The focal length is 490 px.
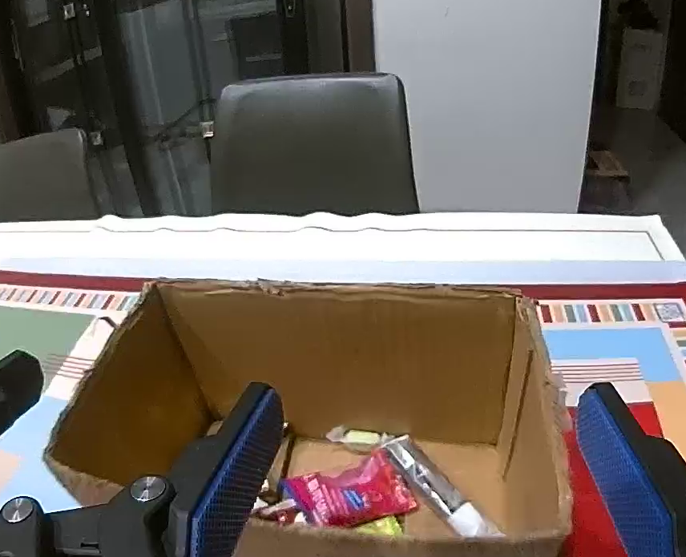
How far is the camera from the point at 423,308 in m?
0.274

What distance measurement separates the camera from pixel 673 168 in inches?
85.37

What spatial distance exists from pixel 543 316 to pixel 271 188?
599 millimetres

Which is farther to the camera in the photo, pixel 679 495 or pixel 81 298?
pixel 81 298

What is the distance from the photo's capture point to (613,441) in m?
0.087

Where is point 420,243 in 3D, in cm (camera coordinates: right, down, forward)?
(9.0, -4.1, 57.3)

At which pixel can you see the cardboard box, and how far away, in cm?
[341,335], 29.6 cm

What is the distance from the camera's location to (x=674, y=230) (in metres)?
1.718

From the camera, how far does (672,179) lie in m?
2.070

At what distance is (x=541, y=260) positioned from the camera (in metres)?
0.519

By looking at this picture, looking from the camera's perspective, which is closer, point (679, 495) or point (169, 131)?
point (679, 495)

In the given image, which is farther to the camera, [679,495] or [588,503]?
[588,503]

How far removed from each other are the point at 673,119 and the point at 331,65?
257.4 cm

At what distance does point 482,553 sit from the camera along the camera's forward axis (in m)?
0.153

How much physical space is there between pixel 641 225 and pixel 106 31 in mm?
1642

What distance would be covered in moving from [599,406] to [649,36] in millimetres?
3528

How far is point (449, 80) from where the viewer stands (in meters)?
1.207

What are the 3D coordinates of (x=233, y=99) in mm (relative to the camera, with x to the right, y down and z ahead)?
(-219, -335, 890)
